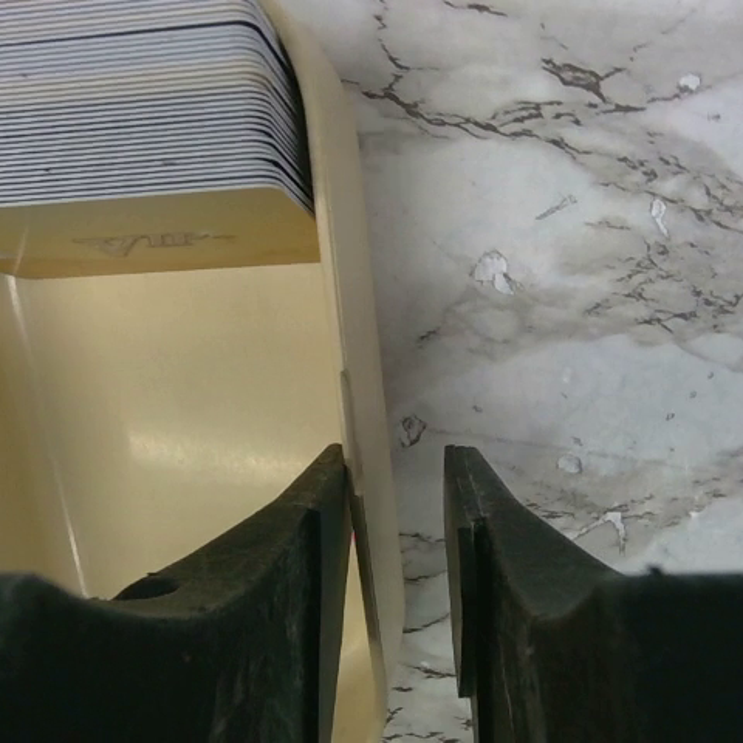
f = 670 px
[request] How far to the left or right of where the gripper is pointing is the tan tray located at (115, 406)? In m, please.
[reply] Roughly 0.077 meters left.
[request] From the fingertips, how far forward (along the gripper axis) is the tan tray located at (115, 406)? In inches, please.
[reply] 1.0 inches along the approach axis.
